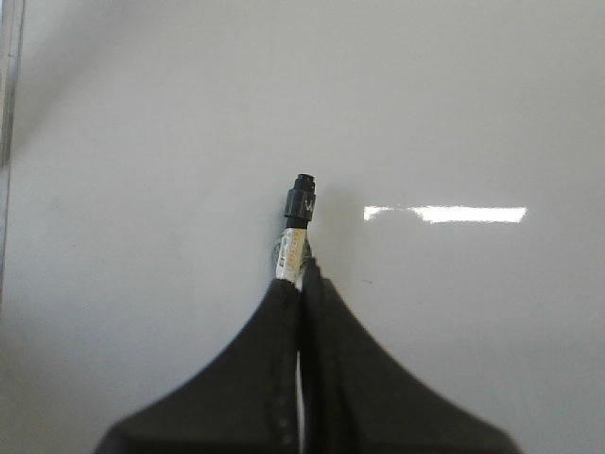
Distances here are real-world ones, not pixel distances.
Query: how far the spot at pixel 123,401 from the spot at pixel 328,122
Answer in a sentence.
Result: Taking depth into account, the spot at pixel 123,401 and the spot at pixel 328,122 are 27.0 cm apart.
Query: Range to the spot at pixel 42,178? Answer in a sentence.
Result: From the look of it, the spot at pixel 42,178 is 38.1 cm from the camera.
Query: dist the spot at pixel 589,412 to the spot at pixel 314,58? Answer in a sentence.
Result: The actual distance between the spot at pixel 589,412 and the spot at pixel 314,58 is close to 33.7 cm.
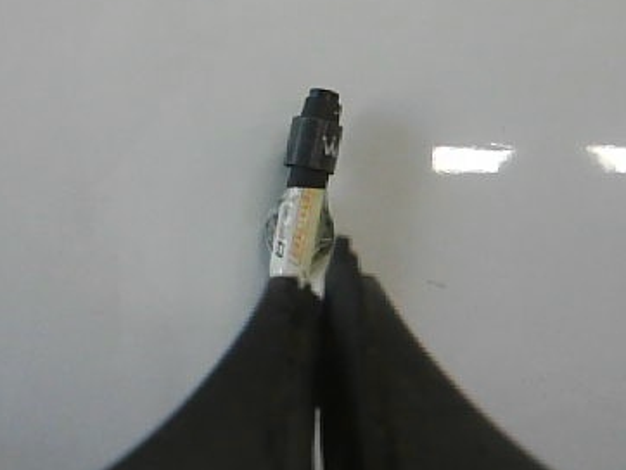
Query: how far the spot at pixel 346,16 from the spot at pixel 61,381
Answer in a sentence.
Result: Taking depth into account, the spot at pixel 346,16 and the spot at pixel 61,381 are 19.9 cm apart.
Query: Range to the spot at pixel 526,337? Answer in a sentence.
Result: From the look of it, the spot at pixel 526,337 is 35.9 cm from the camera.
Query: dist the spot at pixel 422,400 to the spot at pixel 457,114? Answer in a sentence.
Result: The actual distance between the spot at pixel 422,400 and the spot at pixel 457,114 is close to 28.5 cm.
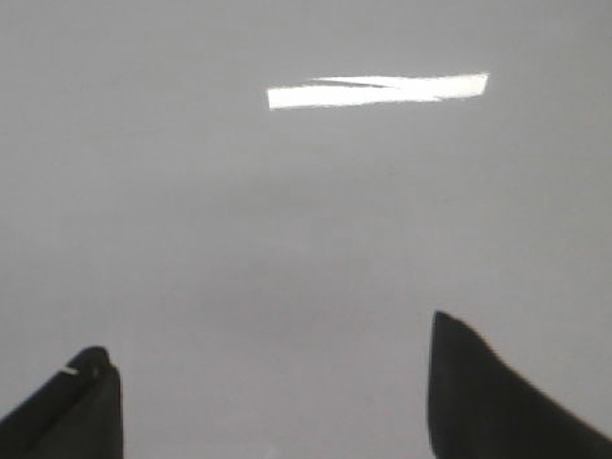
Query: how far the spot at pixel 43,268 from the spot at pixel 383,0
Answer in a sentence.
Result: Taking depth into account, the spot at pixel 43,268 and the spot at pixel 383,0 are 26.8 cm apart.
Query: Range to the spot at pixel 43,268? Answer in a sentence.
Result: From the look of it, the spot at pixel 43,268 is 40.7 cm from the camera.
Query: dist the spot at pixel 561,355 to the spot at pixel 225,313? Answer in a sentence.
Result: The actual distance between the spot at pixel 561,355 and the spot at pixel 225,313 is close to 21.0 cm.
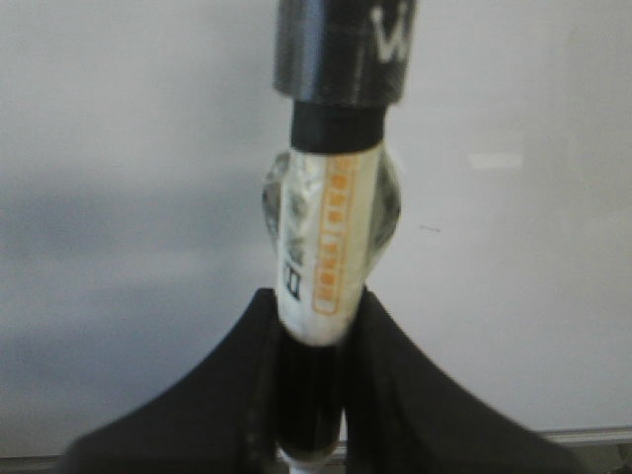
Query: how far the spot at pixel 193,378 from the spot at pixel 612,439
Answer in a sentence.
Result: Taking depth into account, the spot at pixel 193,378 and the spot at pixel 612,439 are 27.4 cm apart.
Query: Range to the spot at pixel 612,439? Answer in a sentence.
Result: From the look of it, the spot at pixel 612,439 is 26.3 cm from the camera.
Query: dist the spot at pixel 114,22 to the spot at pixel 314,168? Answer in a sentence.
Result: The actual distance between the spot at pixel 114,22 and the spot at pixel 314,168 is close to 9.0 cm.
